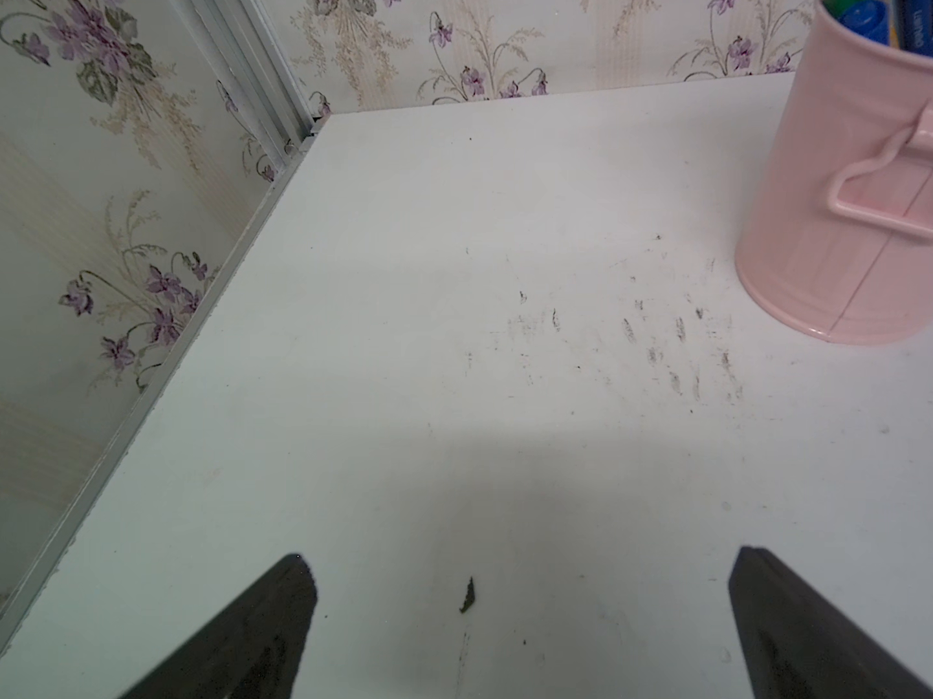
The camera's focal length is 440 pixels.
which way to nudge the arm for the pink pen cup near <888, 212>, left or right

Right

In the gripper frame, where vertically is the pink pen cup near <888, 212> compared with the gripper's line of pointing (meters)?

Up: 0.053 m

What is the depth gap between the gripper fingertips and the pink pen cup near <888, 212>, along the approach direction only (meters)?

Roughly 0.086 m

